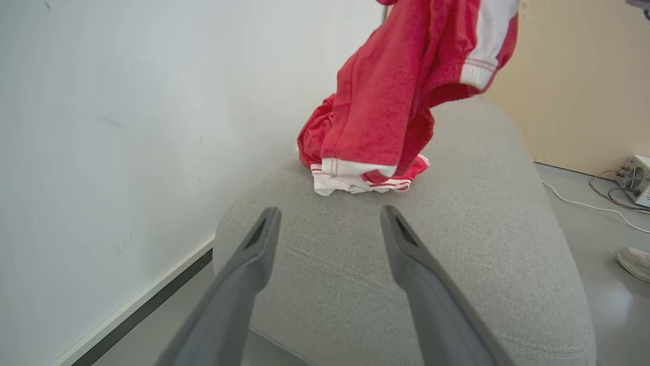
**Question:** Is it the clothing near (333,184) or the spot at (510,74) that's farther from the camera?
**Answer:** spot at (510,74)

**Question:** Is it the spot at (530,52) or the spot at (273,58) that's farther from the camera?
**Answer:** spot at (530,52)

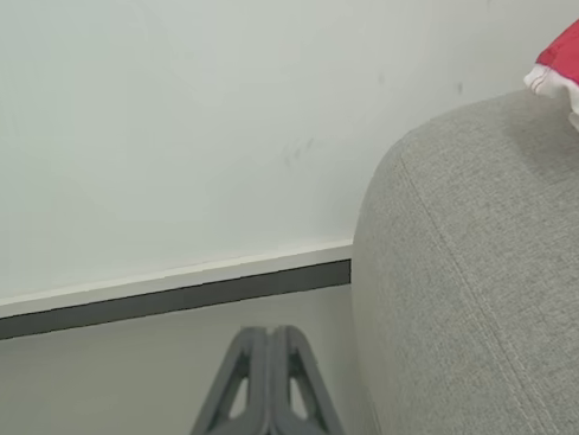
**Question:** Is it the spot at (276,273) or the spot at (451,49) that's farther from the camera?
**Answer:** spot at (276,273)

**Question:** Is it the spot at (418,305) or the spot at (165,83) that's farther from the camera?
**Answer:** spot at (165,83)

